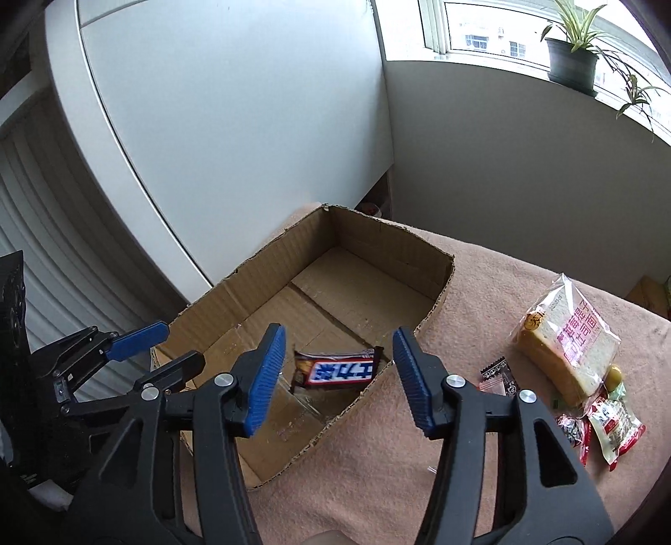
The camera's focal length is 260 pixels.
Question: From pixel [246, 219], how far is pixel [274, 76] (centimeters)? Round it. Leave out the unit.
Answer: 22

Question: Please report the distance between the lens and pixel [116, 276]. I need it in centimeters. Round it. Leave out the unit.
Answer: 29

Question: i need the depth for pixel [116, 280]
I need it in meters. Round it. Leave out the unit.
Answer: 0.29

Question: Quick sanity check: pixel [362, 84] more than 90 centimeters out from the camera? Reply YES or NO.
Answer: NO

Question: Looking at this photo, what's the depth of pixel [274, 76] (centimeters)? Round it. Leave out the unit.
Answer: 29

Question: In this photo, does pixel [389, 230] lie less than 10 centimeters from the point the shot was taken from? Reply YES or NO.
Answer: NO

